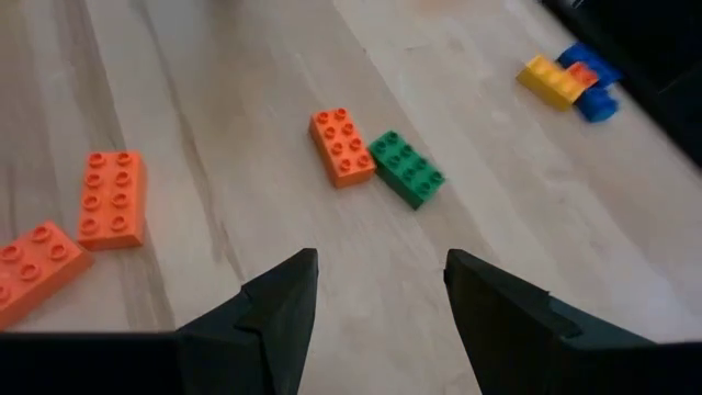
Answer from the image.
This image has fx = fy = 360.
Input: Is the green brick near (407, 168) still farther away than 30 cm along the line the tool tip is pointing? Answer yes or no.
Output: No.
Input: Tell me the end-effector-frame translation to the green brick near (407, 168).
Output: Right by 3.3 cm, down by 2.1 cm, forward by 17.8 cm.
